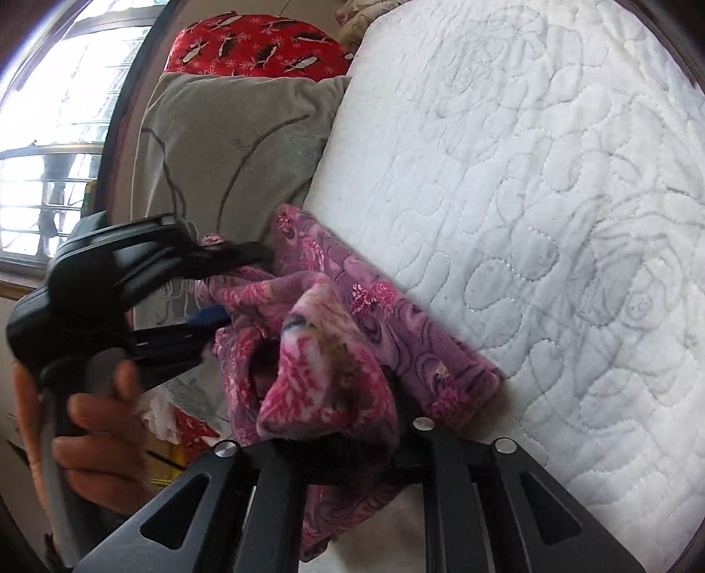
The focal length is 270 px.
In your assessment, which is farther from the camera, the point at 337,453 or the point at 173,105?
the point at 173,105

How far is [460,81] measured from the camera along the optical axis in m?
0.11

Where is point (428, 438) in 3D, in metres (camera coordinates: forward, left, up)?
(0.074, -0.022, -0.044)

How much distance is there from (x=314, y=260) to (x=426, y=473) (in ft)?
0.52

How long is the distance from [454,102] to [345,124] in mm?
160

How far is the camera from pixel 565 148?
6.3cm

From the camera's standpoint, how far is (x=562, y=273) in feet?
0.23

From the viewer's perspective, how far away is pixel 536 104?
0.232 ft

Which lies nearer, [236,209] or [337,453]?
[337,453]

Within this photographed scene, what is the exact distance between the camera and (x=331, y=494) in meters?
0.08

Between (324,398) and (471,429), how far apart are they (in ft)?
0.22

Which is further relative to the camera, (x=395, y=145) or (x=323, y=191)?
(x=323, y=191)

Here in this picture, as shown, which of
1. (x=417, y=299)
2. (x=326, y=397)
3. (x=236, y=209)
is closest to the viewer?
(x=326, y=397)

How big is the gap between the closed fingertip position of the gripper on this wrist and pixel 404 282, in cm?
5.2

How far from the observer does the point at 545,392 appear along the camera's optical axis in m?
0.07

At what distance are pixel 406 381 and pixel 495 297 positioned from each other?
0.164 ft

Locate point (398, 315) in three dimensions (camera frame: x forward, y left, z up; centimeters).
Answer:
(11.7, -1.8, -0.8)

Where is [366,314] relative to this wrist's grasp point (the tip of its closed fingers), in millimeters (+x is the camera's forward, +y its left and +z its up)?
(6, -4, 28)

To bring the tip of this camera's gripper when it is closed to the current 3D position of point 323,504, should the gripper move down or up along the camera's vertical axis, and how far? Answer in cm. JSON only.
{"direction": "down", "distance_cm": 4.7}

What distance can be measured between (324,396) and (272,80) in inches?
13.20

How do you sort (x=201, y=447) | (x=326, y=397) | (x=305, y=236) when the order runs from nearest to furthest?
(x=326, y=397) < (x=305, y=236) < (x=201, y=447)

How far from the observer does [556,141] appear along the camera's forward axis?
0.07m

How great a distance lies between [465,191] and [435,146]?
3.9 cm

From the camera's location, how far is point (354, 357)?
0.07 metres

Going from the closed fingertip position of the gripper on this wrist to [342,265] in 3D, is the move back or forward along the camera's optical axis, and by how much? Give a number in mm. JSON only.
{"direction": "forward", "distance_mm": 34}

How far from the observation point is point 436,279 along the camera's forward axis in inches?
4.81

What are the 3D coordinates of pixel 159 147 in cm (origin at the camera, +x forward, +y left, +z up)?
(23.8, 25.3, 19.2)
